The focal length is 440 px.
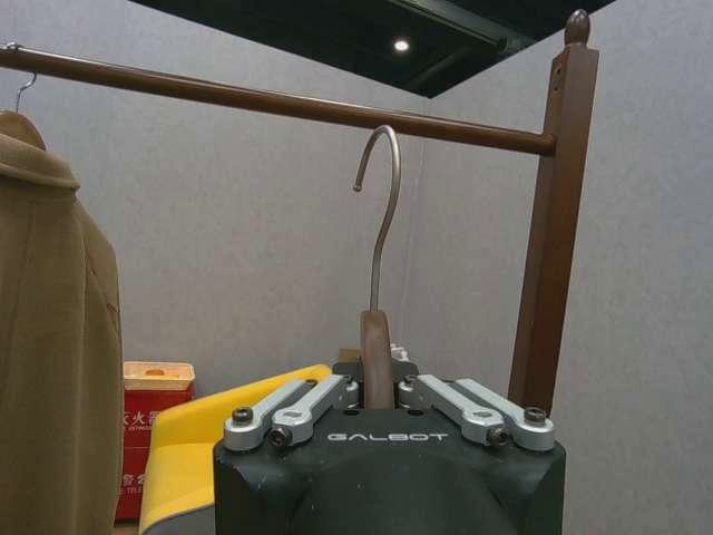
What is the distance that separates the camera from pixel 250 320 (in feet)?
6.886

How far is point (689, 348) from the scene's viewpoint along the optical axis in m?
1.077

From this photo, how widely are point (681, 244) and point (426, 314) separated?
1173 millimetres

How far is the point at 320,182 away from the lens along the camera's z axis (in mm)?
2175

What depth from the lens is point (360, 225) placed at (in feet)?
7.429

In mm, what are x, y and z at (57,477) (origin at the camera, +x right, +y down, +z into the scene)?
(-349, 246, 515)

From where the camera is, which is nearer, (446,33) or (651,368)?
(651,368)

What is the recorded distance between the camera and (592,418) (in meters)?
1.286

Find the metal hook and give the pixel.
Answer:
(396,186)

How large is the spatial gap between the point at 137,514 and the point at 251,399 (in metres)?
0.654

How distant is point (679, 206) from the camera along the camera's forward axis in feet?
3.733

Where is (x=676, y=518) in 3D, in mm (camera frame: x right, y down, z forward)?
(790, 602, 1055)

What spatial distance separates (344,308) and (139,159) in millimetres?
1176

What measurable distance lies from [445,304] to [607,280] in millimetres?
812

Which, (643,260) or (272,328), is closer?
(643,260)

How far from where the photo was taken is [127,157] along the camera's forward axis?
185.9 centimetres

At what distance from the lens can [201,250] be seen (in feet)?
6.545

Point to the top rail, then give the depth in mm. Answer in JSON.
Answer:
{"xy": [277, 103], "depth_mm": 467}

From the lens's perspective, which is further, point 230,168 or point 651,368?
point 230,168
